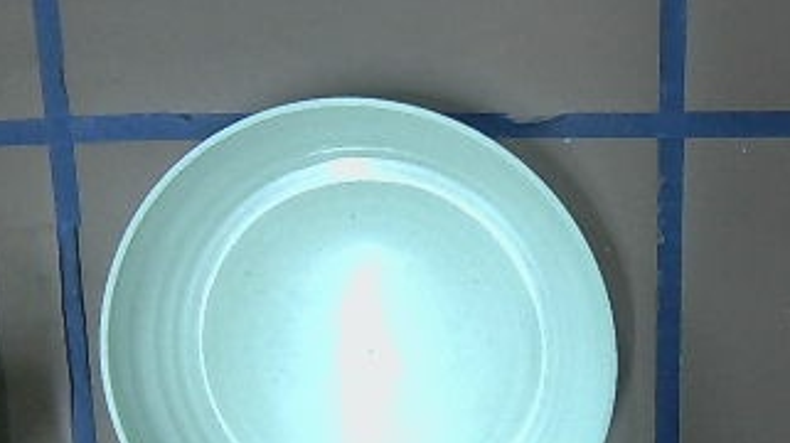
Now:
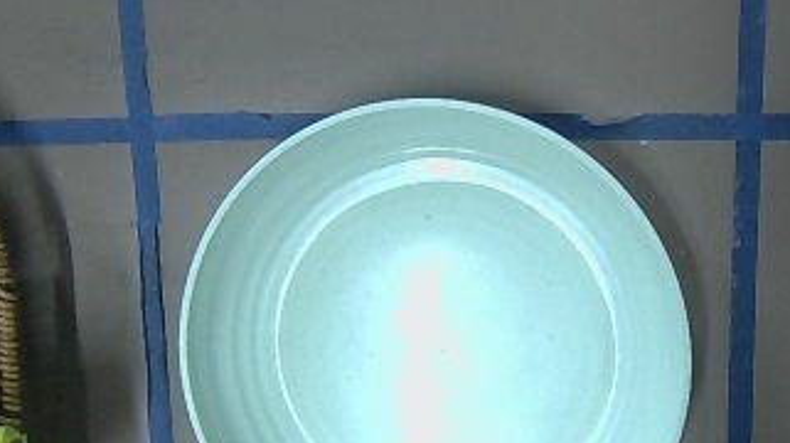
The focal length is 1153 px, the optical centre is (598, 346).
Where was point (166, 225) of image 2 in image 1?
[85, 227]
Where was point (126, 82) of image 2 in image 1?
[42, 83]
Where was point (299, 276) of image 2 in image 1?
[222, 277]
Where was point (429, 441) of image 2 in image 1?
[357, 441]
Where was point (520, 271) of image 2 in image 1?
[446, 270]
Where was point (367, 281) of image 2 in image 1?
[292, 282]
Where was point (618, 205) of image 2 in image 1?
[542, 203]
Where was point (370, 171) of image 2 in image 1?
[292, 170]
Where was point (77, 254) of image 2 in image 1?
out of view
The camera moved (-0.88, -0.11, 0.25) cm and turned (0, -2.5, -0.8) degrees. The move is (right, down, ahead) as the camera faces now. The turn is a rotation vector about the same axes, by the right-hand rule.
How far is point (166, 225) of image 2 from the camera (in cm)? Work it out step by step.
In image 1: (85, 227)
Lens distortion: small
Without the rotation = (85, 227) rotated by (0, 2.5, 0.8) degrees = (146, 222)
Shift in x = 146 - 166 = -20 px
Pixels from centre = 146 - 598 = -452 px
Depth = (focal length * move right - pixels from centre * move ahead) / shift = (1153 * (-0.88) - (-452) * 0.25) / (-20) = (-1014.64 - (-113)) / (-20) = -901.64 / (-20) = 45.1 cm
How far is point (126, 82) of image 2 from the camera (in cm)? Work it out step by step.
In image 1: (42, 83)
Lens distortion: small
Without the rotation = (42, 83) rotated by (0, 2.5, 0.8) degrees = (106, 81)
Shift in x = 106 - 126 = -20 px
Pixels from centre = 106 - 598 = -492 px
Depth = (focal length * move right - pixels from centre * move ahead) / shift = (1153 * (-0.88) - (-492) * 0.25) / (-20) = (-1014.64 - (-123)) / (-20) = -891.64 / (-20) = 44.6 cm
